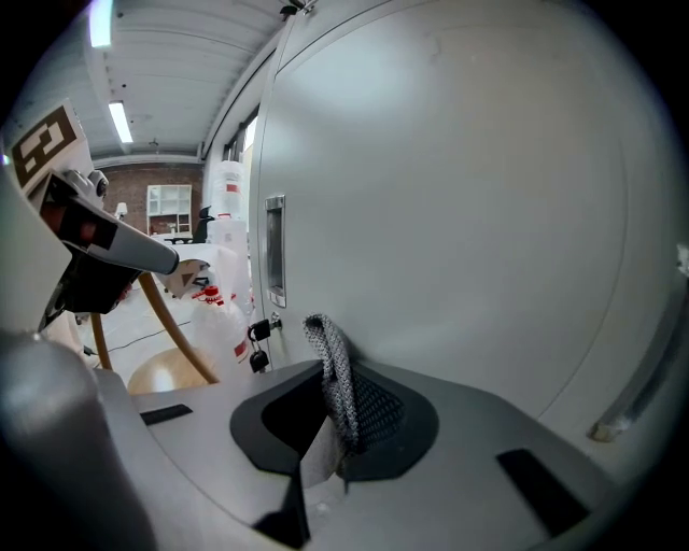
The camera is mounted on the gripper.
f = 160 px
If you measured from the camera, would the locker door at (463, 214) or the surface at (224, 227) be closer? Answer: The locker door at (463, 214)
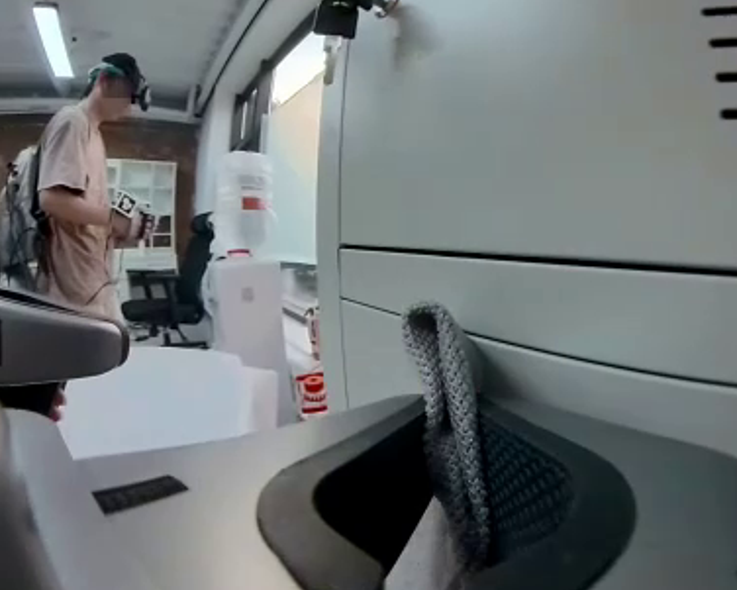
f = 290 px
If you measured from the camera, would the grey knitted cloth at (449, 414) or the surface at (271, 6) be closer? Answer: The grey knitted cloth at (449, 414)
